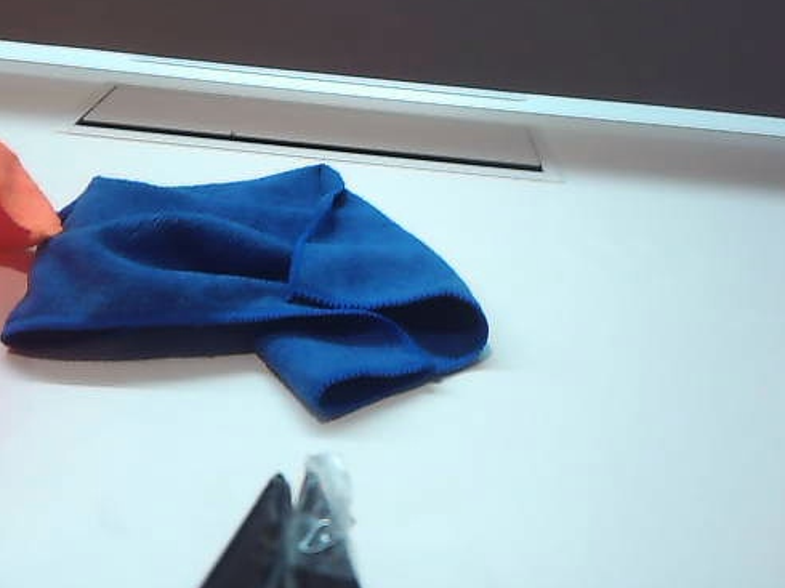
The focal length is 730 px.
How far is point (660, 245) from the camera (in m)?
0.488
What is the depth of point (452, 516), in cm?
28.0
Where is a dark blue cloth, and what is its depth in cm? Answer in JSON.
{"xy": [281, 266], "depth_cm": 36.9}
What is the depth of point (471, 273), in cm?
43.6
